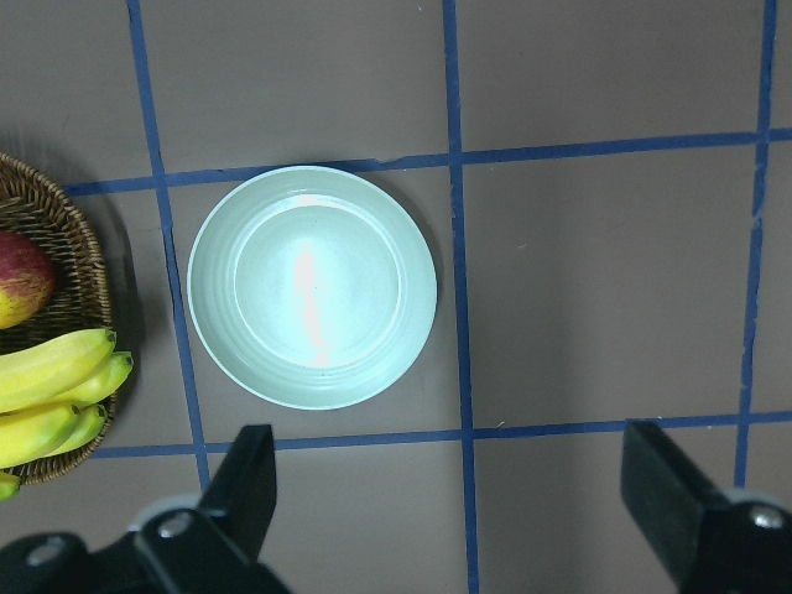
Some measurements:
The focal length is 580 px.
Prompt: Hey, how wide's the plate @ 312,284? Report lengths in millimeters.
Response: 197

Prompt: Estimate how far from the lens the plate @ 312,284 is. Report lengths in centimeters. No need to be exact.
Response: 47

